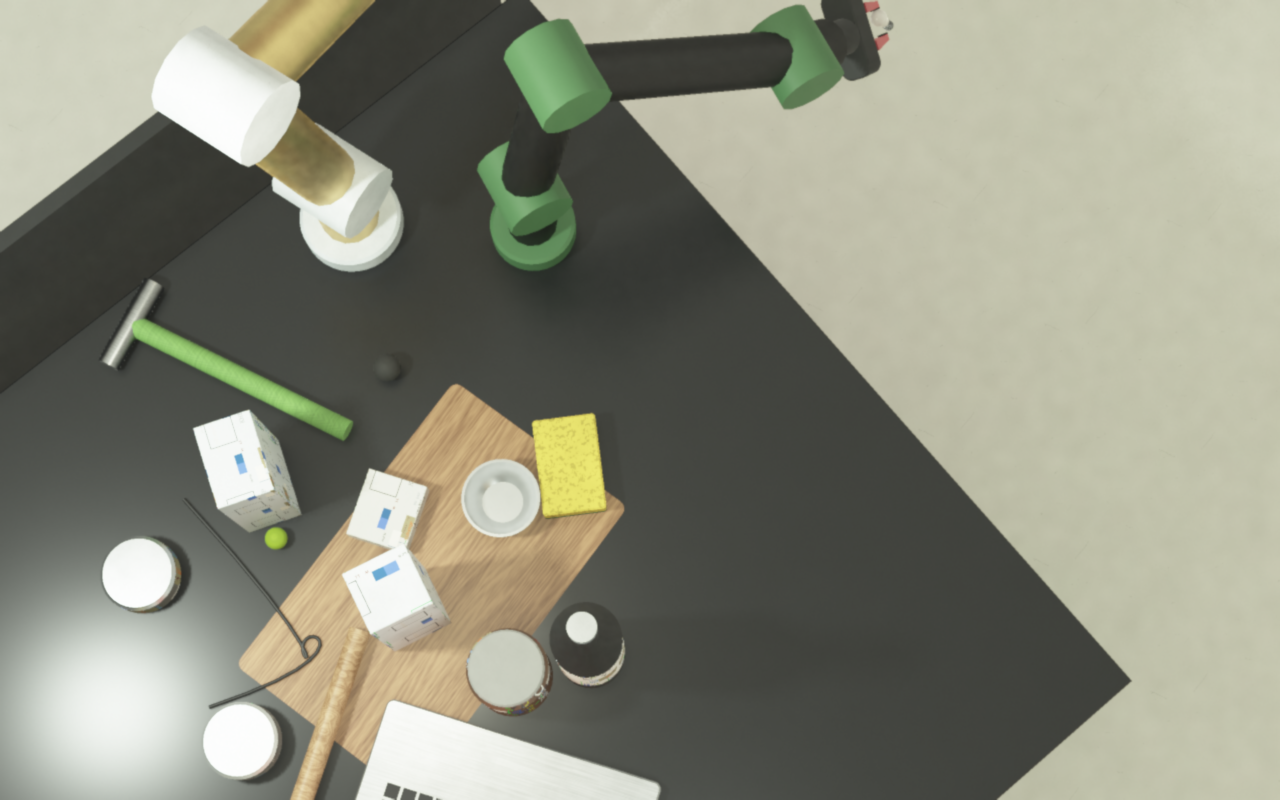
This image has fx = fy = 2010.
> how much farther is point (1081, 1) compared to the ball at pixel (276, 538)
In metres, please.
1.03 meters
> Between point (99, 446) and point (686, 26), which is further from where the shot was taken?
Point (686, 26)
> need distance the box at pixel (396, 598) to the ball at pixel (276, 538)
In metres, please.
0.25 meters
